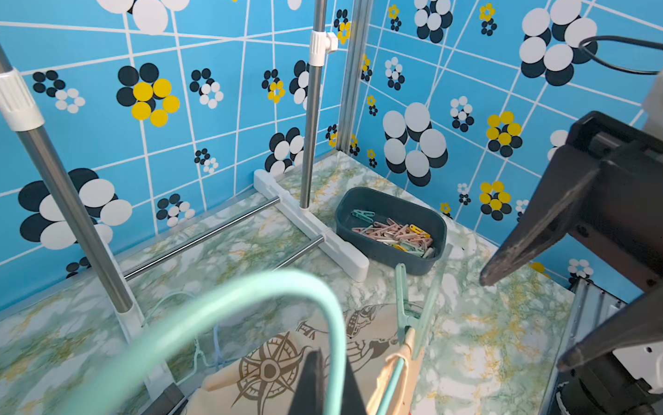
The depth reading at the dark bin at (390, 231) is 77.3 cm.
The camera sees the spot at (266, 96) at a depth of 76.7 cm.
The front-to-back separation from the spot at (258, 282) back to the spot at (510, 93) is 64.3 cm.
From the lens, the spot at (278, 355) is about 30.9 cm away.
